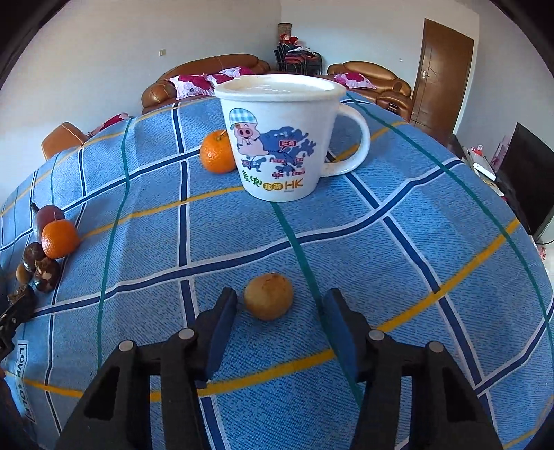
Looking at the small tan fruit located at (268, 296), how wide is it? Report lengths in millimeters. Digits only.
27
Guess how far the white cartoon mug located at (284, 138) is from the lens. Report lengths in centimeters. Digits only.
13.0
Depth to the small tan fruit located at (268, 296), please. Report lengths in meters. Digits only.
0.106
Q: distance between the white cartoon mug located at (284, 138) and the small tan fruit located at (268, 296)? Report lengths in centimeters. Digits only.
9.9
